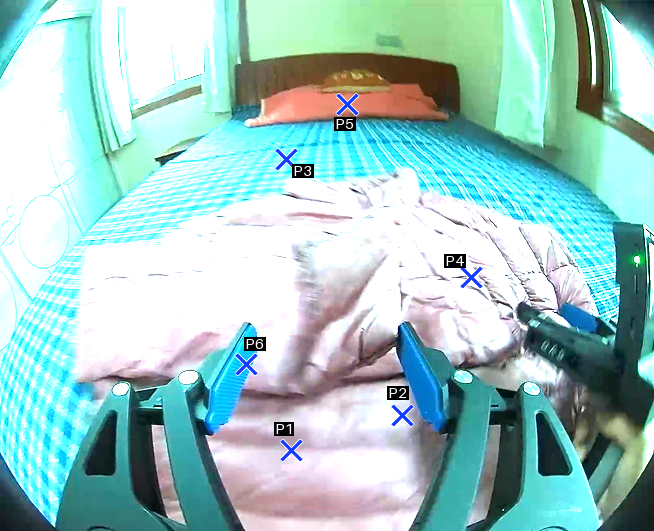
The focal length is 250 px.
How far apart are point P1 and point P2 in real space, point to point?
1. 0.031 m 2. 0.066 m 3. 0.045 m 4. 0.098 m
2
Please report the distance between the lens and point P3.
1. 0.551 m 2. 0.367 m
1
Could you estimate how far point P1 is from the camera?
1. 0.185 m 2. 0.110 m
2
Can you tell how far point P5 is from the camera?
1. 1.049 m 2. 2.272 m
1
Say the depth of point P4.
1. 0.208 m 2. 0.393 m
1
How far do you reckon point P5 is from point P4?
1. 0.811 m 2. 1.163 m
2
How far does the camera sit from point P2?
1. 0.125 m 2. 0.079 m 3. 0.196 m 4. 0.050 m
1
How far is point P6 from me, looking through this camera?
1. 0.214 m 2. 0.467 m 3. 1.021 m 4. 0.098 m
4
